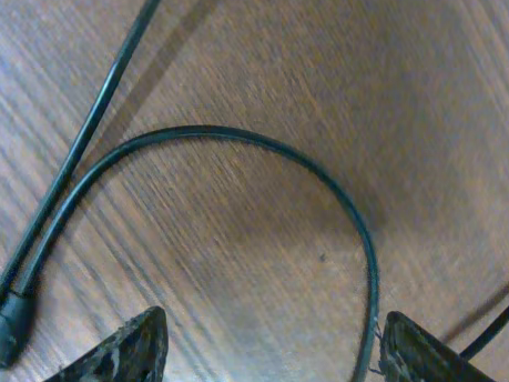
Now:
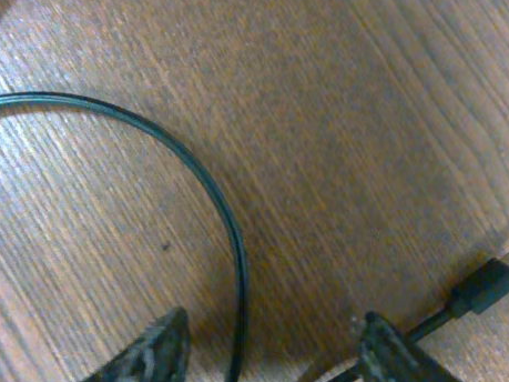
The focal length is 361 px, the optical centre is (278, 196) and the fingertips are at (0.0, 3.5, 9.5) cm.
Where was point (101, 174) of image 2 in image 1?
[269, 199]
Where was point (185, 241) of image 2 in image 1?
[338, 254]
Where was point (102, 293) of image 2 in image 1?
[273, 297]
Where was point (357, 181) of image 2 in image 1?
[469, 200]
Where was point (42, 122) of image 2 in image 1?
[216, 152]
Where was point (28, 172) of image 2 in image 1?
[206, 197]
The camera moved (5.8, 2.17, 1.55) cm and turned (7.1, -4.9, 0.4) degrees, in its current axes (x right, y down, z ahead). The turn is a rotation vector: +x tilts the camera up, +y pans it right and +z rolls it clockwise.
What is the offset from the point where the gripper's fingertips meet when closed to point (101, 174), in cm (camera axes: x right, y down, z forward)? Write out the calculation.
In image 1: (269, 199)
Lens distortion: small
With the camera's turn undone = (269, 199) rotated by (-7.1, 4.9, -0.4) degrees = (300, 244)
Parallax in x = 300 - 101 = 199 px
Pixels from centre = 300 - 278 = 22 px
Depth = (focal length × move right - pixels from centre × move ahead) / parallax = (361 × 5.8 - 22 × 1.55) / 199 = (2093.8 - 34.1) / 199 = 2059.7 / 199 = 10.4 cm
Right of the camera = (x - centre x) × depth / focal length = (101 - 278) × 10.4 / 361 = -5.1 cm
Down from the camera = (y - centre y) × depth / focal length = (174 - 196) × 10.4 / 361 = -0.6 cm
Offset = (right, down, depth) - fingertips = (-5.1, -0.6, 10.4) - (0.0, 3.5, 9.5) = (-5.1, -4.1, 0.9) cm
Between the fingers? no
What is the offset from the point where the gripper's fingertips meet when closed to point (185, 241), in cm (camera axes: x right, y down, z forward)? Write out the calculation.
In image 1: (338, 254)
Lens distortion: small
With the camera's turn undone = (338, 254) rotated by (-7.1, 4.9, -0.4) degrees = (373, 302)
Parallax in x = 373 - 185 = 188 px
Pixels from centre = 373 - 278 = 95 px
Depth = (focal length × move right - pixels from centre × move ahead) / parallax = (361 × 5.8 - 95 × 1.55) / 188 = (2093.8 - 147.25) / 188 = 1946.55 / 188 = 10.4 cm
Right of the camera = (x - centre x) × depth / focal length = (185 - 278) × 10.4 / 361 = -2.7 cm
Down from the camera = (y - centre y) × depth / focal length = (241 - 196) × 10.4 / 361 = 1.3 cm
Offset = (right, down, depth) - fingertips = (-2.7, 1.3, 10.4) - (0.0, 3.5, 9.5) = (-2.7, -2.2, 0.9) cm
Between the fingers? no
